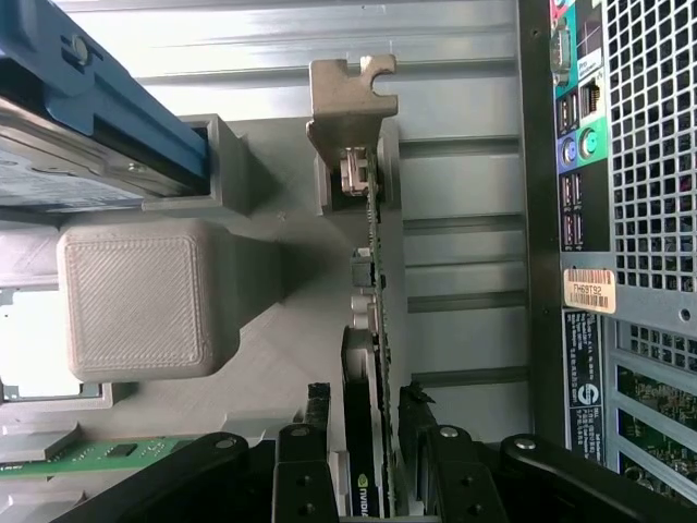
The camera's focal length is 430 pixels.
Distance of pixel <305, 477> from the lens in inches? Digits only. 3.3
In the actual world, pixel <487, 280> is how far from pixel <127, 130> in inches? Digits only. 6.9
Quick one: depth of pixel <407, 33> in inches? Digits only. 8.6
